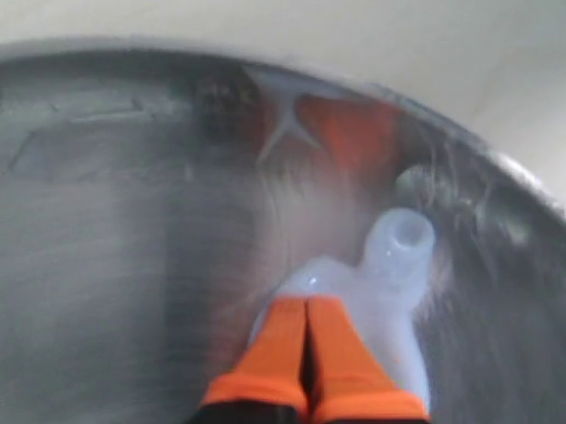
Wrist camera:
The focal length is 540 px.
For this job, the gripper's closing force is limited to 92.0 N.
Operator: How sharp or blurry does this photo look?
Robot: The photo is soft and rather blurry, with little fine detail.
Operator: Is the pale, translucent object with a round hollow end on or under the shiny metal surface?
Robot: On
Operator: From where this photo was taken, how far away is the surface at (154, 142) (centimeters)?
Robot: 12.0 centimetres.
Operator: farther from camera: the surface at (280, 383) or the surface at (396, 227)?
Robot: The surface at (396, 227).
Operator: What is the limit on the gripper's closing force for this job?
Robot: 92.0 N
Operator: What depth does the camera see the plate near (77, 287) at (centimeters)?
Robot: 12.2 centimetres.
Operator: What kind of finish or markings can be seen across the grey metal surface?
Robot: Shiny, with streaky reflections
